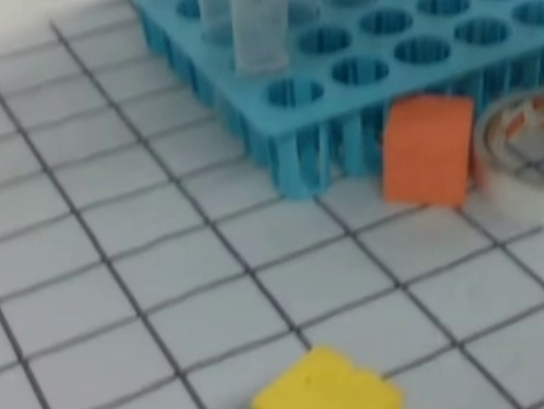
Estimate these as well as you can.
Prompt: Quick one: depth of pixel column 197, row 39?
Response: 21.0 inches

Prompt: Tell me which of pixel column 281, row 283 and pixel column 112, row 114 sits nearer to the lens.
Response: pixel column 281, row 283

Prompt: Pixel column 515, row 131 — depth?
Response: 21.0 inches

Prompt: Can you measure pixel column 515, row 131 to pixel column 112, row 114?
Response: 8.0 inches

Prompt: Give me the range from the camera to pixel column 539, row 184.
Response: 18.6 inches

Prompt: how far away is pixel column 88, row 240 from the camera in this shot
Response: 19.3 inches

